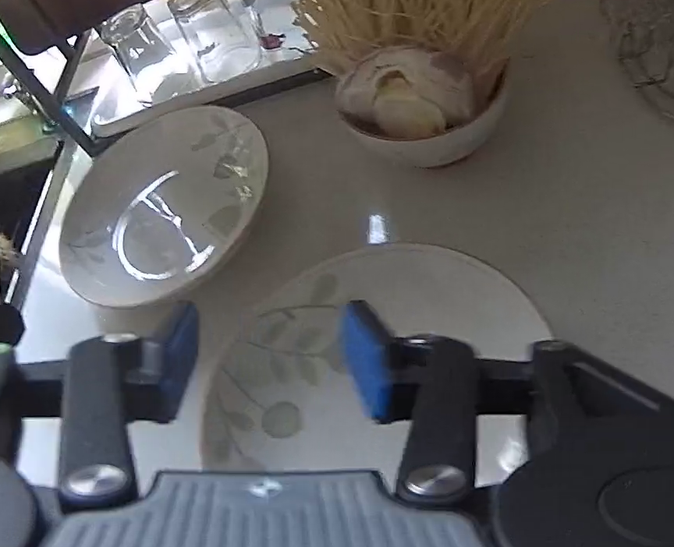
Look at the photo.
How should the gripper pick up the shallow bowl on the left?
Grip it gently by the rim and keep it level.

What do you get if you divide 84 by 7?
Dividing 84 by 7 gives 12.

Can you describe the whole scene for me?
A gripper with blue-padded fingers is over a pale counter, above a large plate with a leafy pattern. A matching shallow dish sits to the left, and a small bowl at the back holds a pale bulb-like item beside thin straw-coloured strands. Clear glasses stand on a white tray at the upper left.

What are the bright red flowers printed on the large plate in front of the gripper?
They aren't red flowers; the pattern is muted green leaves and a round shape.

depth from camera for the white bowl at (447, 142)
Roughly 32.3 centimeters.

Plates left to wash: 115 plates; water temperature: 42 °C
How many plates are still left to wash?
There are 115 plates left to wash.

